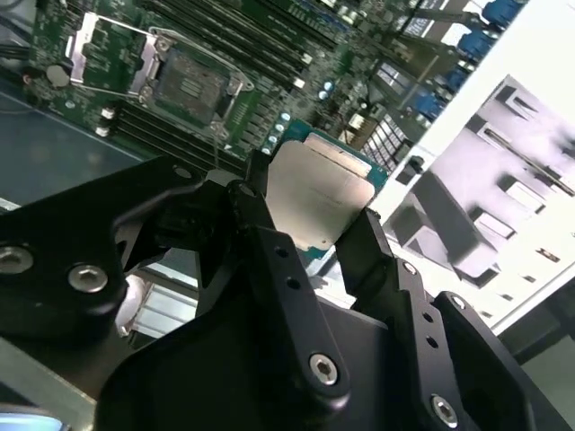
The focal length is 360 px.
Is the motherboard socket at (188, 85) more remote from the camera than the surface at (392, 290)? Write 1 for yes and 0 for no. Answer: 1
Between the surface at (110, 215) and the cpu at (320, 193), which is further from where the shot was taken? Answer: cpu at (320, 193)
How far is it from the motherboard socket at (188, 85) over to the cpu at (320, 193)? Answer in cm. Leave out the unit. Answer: 24.6
